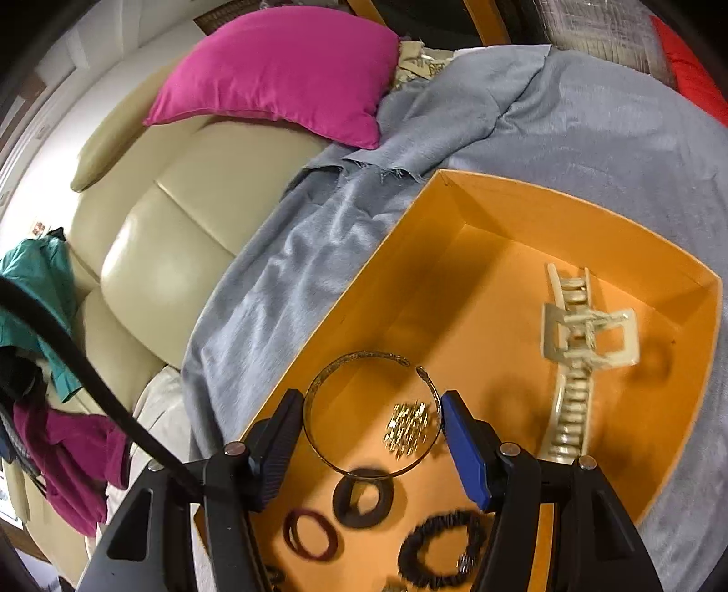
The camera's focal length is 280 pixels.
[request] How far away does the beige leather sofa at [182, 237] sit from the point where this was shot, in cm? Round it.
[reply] Around 33 cm.
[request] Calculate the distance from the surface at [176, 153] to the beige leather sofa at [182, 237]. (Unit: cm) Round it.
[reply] Around 18 cm.
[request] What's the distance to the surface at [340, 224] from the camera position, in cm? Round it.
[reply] Around 32 cm.
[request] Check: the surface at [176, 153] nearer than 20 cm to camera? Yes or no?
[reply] No.
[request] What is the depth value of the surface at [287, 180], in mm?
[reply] Around 364 mm.
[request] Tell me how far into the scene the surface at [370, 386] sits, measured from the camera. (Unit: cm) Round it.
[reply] Around 20 cm.
